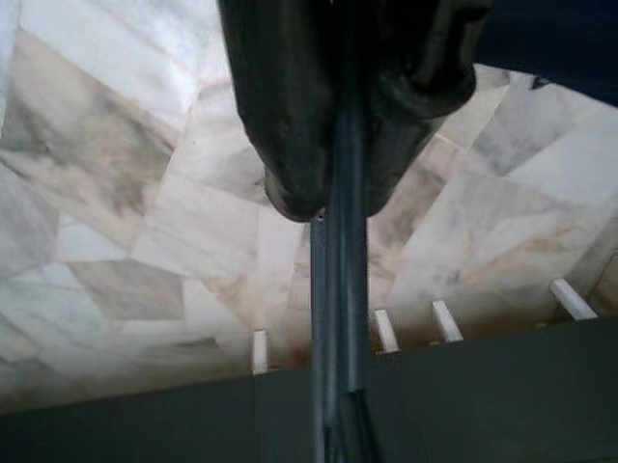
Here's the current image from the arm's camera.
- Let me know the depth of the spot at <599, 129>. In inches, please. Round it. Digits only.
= 37
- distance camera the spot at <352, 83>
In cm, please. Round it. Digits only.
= 6
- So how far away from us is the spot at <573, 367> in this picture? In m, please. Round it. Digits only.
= 0.94
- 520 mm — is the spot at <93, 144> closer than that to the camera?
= no
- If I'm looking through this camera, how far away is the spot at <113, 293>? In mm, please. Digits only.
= 1086
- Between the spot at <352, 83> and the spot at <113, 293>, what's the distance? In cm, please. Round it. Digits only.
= 118
